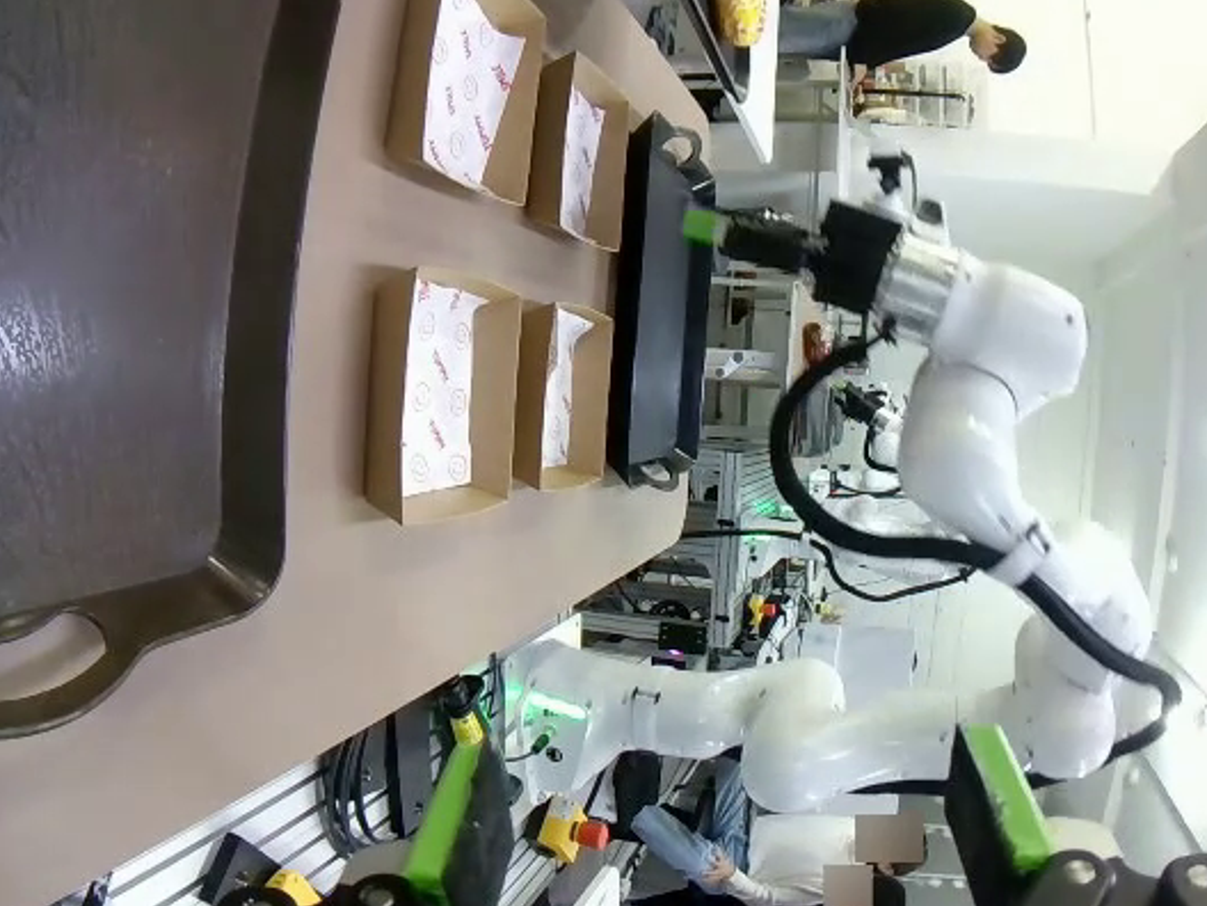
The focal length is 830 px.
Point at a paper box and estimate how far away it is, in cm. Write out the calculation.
Pixel: (449, 328)
Edge pixels: (434, 520), (450, 271)
Size in pixels = sqrt((450 - 434)^2 + (520 - 271)^2) = 250 px
Real size: about 15.7 cm
Depth = focal length * real size / size in pixels = 830 * 15.7 / 250 = 52.1 cm
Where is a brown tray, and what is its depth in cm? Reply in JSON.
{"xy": [158, 56], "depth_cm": 24.7}
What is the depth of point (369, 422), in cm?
43.8
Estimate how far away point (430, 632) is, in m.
0.519
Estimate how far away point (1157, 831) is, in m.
3.443
